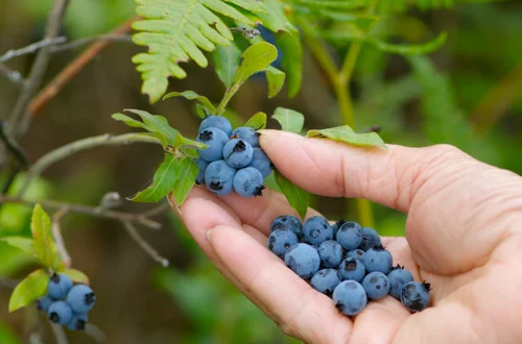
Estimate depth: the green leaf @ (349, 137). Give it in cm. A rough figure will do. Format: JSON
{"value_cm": 27}

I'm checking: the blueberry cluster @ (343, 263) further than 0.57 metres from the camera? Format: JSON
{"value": false}

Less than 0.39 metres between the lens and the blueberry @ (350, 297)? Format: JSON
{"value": true}

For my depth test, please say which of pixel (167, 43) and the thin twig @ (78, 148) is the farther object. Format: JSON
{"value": "thin twig @ (78, 148)"}

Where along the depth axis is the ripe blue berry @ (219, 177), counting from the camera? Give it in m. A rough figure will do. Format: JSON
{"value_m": 0.27}

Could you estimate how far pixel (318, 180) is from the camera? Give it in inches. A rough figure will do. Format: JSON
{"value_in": 12}

